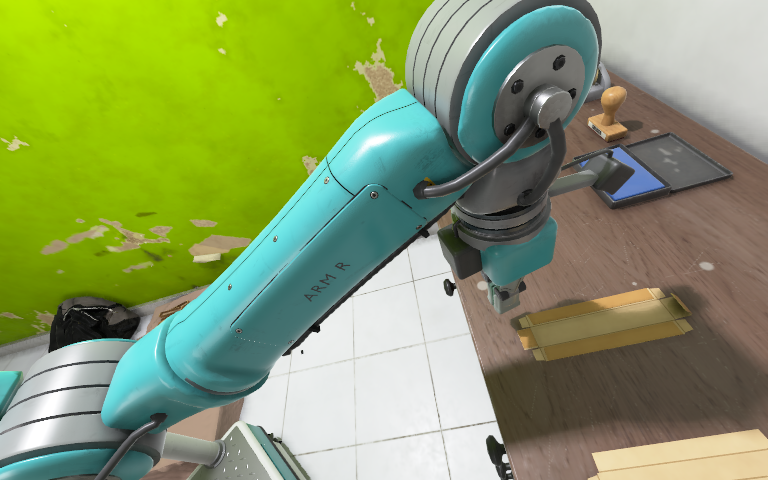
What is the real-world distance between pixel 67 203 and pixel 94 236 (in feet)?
0.64

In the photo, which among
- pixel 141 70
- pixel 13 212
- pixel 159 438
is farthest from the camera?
pixel 13 212

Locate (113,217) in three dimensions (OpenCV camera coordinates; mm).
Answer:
(-1172, -97, 1320)

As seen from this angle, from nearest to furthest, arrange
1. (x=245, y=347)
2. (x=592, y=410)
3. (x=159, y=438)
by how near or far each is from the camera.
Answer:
(x=245, y=347) < (x=159, y=438) < (x=592, y=410)

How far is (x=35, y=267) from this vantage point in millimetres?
1498

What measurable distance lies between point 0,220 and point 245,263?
1.88m

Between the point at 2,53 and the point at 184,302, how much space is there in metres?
1.12

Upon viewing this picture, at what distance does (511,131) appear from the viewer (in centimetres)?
13.6

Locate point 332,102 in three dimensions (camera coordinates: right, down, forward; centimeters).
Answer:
(-17.7, -47.3, 104.8)

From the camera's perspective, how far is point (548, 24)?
0.374 feet

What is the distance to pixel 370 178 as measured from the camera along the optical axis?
0.15 meters

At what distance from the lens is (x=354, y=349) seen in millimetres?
1282

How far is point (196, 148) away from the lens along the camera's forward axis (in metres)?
1.12

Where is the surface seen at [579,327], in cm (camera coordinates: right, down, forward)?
(21.5, 9.6, 33.5)

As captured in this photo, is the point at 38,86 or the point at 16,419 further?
the point at 38,86

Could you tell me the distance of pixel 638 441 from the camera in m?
0.27

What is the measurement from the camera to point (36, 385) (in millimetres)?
229

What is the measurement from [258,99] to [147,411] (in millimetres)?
1026

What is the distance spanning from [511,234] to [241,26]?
1.03 meters

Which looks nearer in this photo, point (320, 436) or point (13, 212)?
point (320, 436)

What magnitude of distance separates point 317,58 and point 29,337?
8.381 ft

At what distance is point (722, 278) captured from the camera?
1.061 feet

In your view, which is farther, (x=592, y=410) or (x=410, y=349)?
(x=410, y=349)
